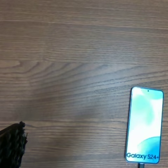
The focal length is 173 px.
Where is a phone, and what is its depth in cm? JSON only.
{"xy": [145, 124], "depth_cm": 37.4}
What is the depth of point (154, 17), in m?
0.427
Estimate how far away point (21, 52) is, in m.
0.365
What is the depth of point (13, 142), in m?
0.081
